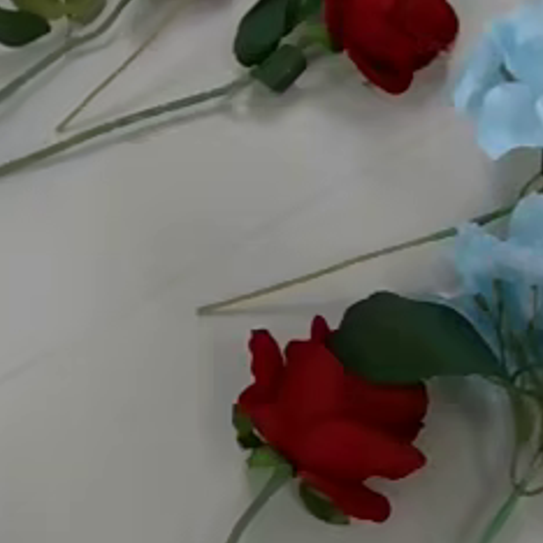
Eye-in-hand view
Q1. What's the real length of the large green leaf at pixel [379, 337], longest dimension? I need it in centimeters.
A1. roughly 6.2 cm

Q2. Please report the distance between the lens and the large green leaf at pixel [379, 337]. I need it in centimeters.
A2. roughly 37.1 cm

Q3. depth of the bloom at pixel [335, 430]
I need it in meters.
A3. roughly 0.370 m

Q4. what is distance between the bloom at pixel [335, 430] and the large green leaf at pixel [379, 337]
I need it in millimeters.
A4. roughly 42 mm

